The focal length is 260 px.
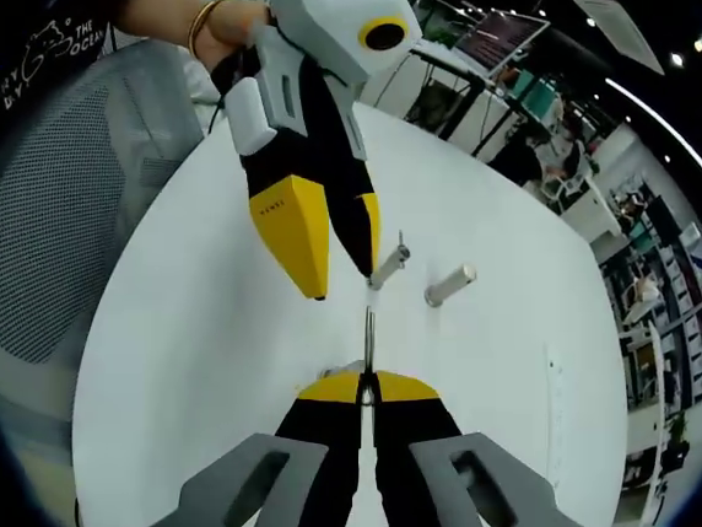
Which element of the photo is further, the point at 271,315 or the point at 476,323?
the point at 476,323

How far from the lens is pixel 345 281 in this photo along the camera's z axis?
0.834 feet

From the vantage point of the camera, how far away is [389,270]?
231 mm

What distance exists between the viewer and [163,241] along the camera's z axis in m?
0.202

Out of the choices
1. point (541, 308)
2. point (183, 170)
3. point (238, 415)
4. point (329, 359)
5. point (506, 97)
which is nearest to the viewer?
point (238, 415)

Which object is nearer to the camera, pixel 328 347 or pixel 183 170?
pixel 328 347

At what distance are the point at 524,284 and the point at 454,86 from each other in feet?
5.507

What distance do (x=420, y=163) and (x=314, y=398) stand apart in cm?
42.5

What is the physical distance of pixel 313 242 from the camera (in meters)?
0.099

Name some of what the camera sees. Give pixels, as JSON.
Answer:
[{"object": "thin cotter pin", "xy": [366, 332]}]

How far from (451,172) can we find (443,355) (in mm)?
348

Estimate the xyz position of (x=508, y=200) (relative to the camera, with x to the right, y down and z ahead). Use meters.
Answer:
(0.356, -0.140, 0.498)

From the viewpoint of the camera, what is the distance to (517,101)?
116.7 cm

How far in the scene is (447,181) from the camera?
426 mm

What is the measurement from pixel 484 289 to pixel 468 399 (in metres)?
0.155

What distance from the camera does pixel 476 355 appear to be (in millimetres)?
264

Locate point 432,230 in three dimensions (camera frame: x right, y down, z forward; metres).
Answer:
(0.111, -0.045, 0.341)

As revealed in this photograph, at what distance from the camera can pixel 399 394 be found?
0.283 ft
